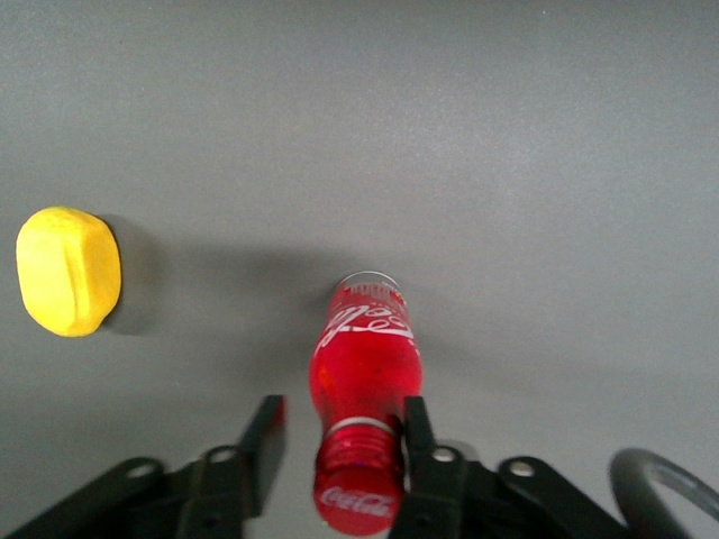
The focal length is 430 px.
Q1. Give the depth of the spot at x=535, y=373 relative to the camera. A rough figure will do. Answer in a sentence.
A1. From the look of it, the spot at x=535, y=373 is 304 millimeters from the camera.

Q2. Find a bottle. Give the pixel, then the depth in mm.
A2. x=365, y=359, 157 millimeters

